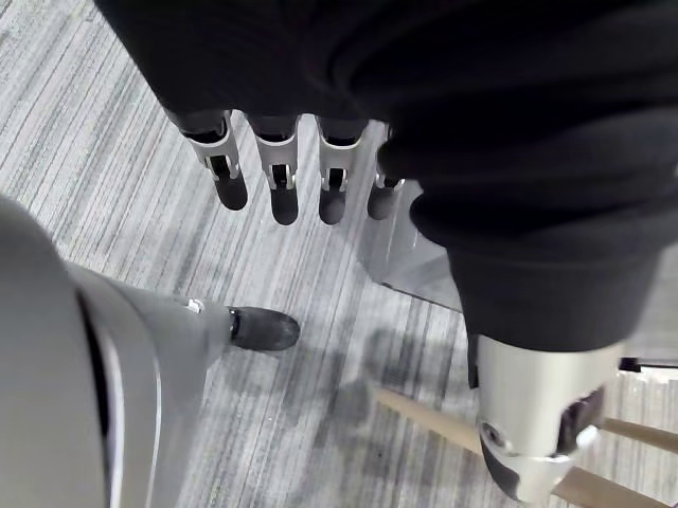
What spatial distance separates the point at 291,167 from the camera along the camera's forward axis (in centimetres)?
16.7

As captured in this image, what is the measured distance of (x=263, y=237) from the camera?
1.872 feet

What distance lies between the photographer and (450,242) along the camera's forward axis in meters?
0.061

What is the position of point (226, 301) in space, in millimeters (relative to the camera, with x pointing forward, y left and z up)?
(538, 203, -64)

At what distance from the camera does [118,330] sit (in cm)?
12.5

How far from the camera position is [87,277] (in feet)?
0.448

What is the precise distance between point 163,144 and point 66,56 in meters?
0.242

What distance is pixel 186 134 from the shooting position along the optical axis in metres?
0.127

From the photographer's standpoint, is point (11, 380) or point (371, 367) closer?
point (11, 380)

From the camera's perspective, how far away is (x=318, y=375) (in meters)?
0.544

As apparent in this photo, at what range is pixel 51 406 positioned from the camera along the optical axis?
0.095 m

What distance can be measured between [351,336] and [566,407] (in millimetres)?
509

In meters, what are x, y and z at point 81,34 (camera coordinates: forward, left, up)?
(0.587, 0.493, 0.425)

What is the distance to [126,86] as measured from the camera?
23.04 inches

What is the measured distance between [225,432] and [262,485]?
0.328ft

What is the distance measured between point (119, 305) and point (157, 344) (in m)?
0.036

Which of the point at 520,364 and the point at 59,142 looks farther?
the point at 59,142

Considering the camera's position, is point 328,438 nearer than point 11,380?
No

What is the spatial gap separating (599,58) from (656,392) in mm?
904

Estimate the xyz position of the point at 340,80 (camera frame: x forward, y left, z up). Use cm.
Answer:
(6.1, 0.1, 3.4)

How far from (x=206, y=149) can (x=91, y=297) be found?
7.4 centimetres
